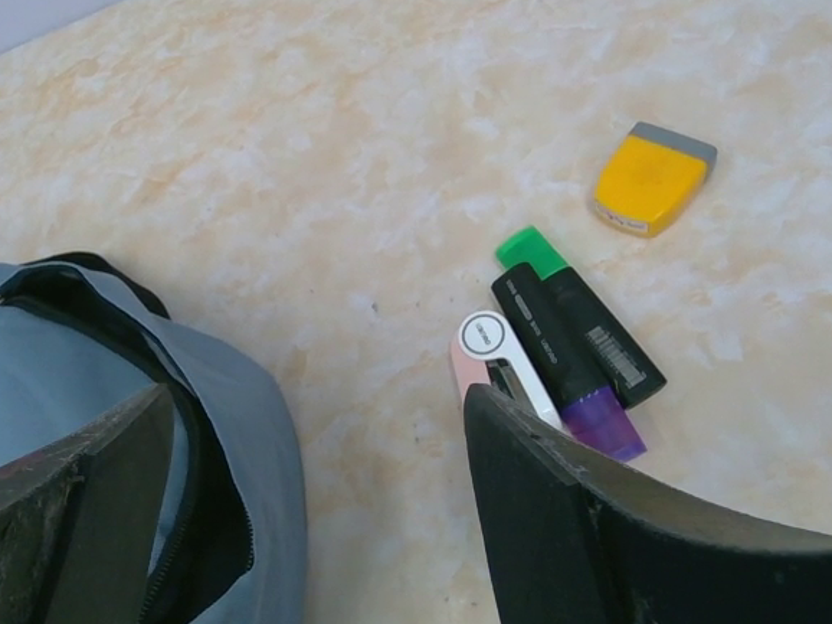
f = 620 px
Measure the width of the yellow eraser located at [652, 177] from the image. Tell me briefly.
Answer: That'd be about 0.043 metres.
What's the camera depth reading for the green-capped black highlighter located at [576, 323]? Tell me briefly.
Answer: It's about 0.302 metres away.
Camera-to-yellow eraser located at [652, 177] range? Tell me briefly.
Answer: It's 0.315 metres away.
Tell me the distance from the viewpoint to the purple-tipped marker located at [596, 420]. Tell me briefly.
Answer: Looks like 0.279 metres.
